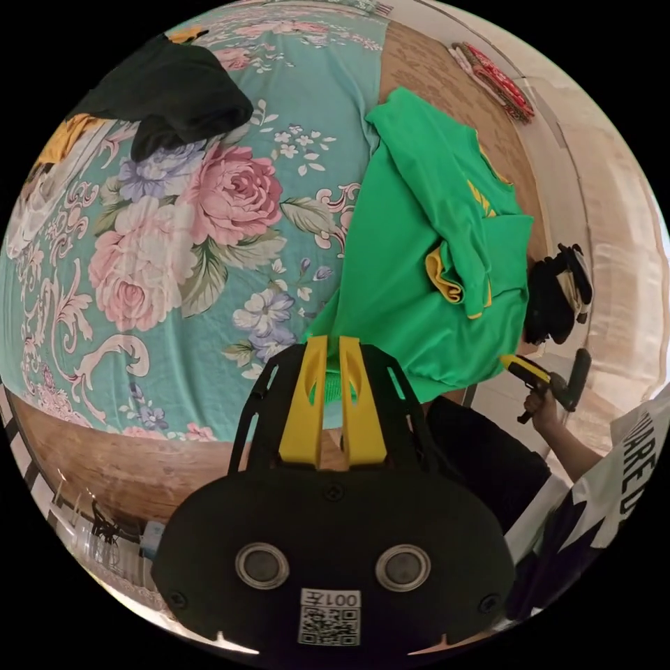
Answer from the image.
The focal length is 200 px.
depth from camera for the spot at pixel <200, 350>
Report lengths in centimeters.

Approximately 18.0 centimeters

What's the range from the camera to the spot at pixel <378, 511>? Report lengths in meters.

Approximately 0.042 meters

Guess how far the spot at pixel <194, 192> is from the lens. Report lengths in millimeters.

Approximately 141 millimeters

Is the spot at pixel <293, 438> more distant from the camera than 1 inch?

Yes

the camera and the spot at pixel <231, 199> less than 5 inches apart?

No

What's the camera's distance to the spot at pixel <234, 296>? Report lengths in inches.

Approximately 7.3 inches

